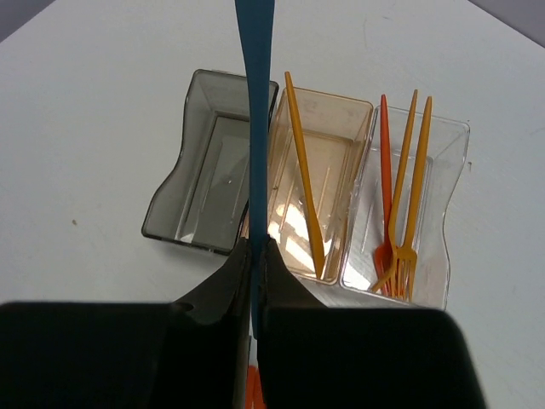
> What distance separates the long orange utensil at x=313, y=233 from the camera? (in centimeters)
30.8
> What distance separates pixel x=296, y=97 from the camera? (in centimeters)
30.6
> What distance separates the slim blue plastic utensil at x=254, y=102 from the camera? (in centimeters)
12.2
> What distance separates the red utensil at x=383, y=170 from the camera? (in centimeters)
29.2
> What distance separates the smoky grey translucent bin at x=170, y=204 from the camera? (in centimeters)
30.9
> What distance separates the amber translucent bin at x=337, y=106 from the camera? (in centimeters)
30.4
